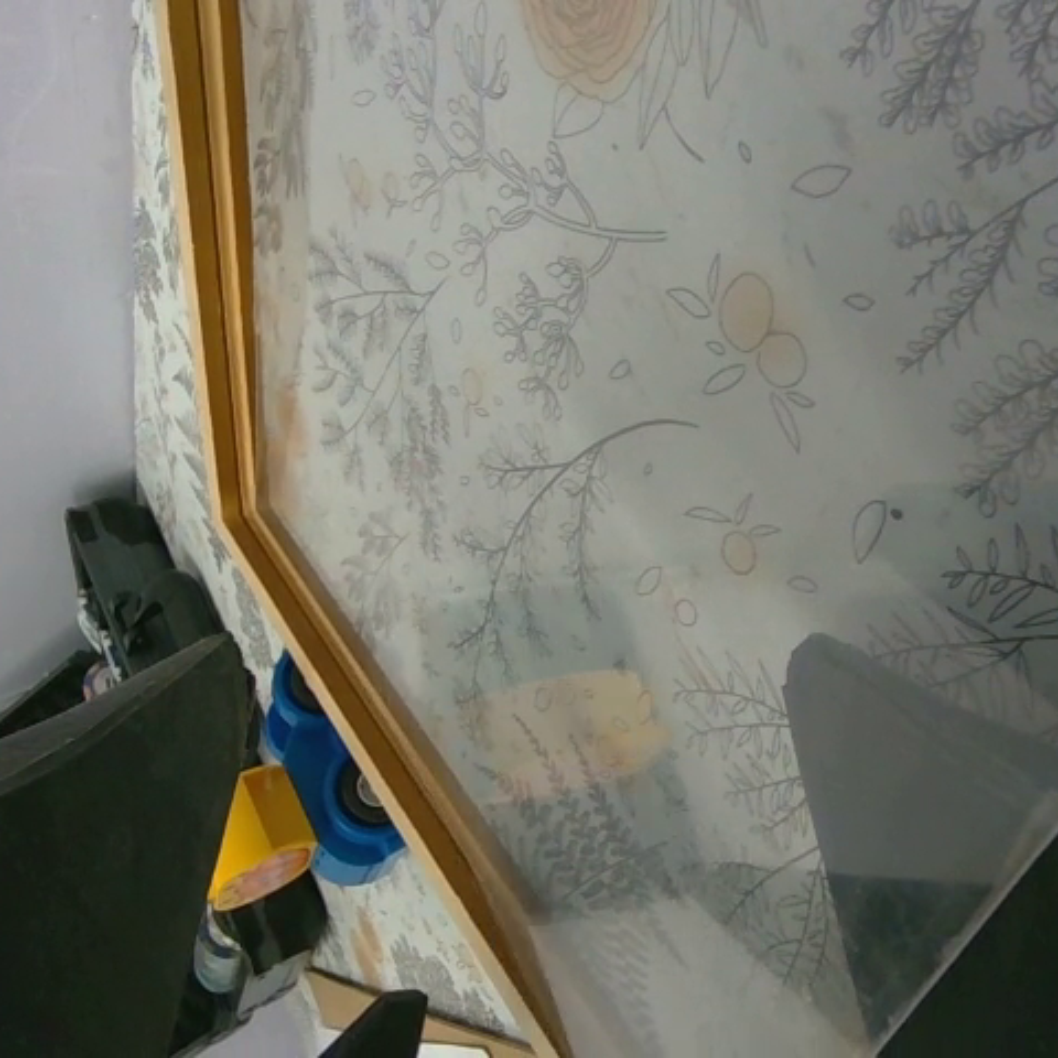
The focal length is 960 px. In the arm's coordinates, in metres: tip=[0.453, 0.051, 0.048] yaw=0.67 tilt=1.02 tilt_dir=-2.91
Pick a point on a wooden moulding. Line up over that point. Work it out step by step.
Wooden moulding: at (439, 821)
Spot straight below the gripper: (732, 570)
Gap right in the picture ≈ -0.103 m
Gap up in the picture ≈ -0.142 m
Picture right, in the arm's axes = (cos(yaw), sin(yaw)) = (cos(0.67), sin(0.67)) = (0.784, 0.621)
Picture up, in the arm's axes = (-sin(yaw), cos(yaw)) = (-0.621, 0.784)
Move = gap right · picture right + gap up · picture up = -0.103 · (0.784, 0.621) + (-0.142) · (-0.621, 0.784) = (0.007, -0.175) m
New position = tip + move = (0.453, 0.051) + (0.007, -0.175) = (0.460, -0.124) m
Length of the move = √(0.007² + (-0.175)²) = 0.175 m
Lined up before the move (within 0.02 m)? 0.175 ≥ 0.02, so no
